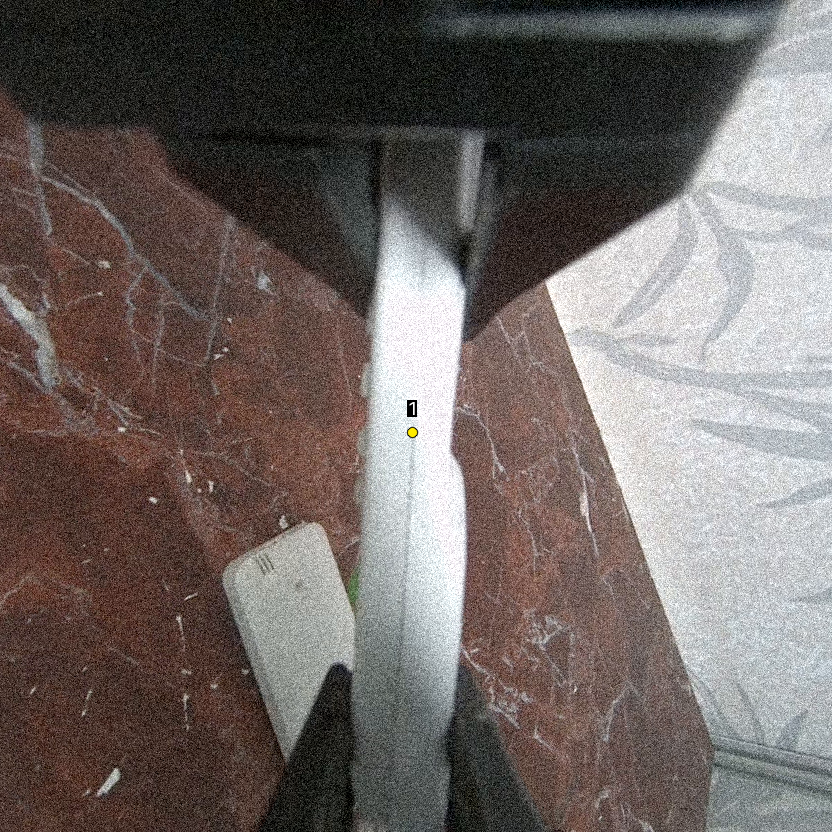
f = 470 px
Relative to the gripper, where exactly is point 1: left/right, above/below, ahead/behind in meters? 0.004m right, 0.055m up, 0.001m back
